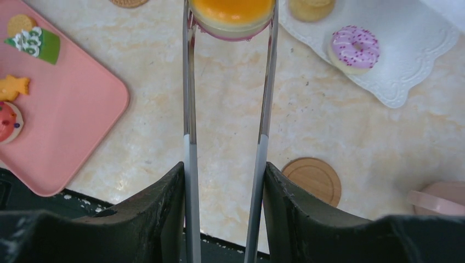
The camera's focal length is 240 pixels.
Which way must the pink donut seen at [354, 42] move to reach the round orange toy pastry seen at [12, 123], left or right? Answer: left
Check this for me: is the pink donut seen at [354, 42] narrower than 10 centimetres? Yes or no? Answer: Yes.
Ignoring left and right, is the round orange toy pastry seen at [12, 123] up or down from the pink donut seen at [354, 42] in the picture? Answer: down
